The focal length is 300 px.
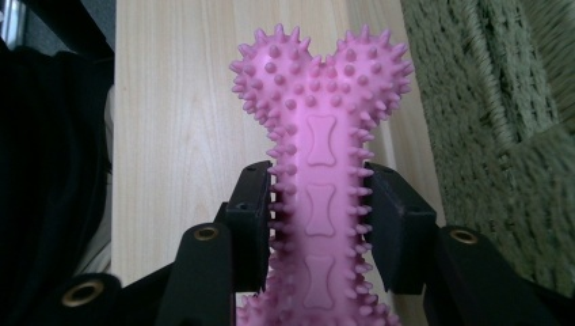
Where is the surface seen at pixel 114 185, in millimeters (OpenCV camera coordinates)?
(-133, 17, 226)

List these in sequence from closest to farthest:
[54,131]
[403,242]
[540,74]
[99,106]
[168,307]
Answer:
[168,307]
[403,242]
[540,74]
[54,131]
[99,106]

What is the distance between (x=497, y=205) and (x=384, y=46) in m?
0.11

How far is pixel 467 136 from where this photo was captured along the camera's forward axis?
0.536ft

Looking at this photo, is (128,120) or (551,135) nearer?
(551,135)

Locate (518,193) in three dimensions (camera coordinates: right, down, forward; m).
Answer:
(0.100, 0.013, 0.126)

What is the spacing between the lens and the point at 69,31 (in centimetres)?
45.7

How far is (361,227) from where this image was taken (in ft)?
0.25

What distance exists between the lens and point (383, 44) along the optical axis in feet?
0.26

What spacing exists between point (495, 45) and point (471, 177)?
0.394 feet

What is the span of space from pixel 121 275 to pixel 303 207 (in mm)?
195

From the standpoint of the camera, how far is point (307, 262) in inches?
2.90

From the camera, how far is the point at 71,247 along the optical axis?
0.941ft

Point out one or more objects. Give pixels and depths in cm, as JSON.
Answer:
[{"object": "pink spiky bone toy", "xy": [319, 156], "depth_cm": 7.7}]

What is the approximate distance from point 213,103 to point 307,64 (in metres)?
0.17

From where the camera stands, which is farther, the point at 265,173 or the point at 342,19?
the point at 342,19

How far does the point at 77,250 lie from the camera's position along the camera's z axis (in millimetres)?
287

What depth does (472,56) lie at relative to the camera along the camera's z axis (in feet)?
0.50
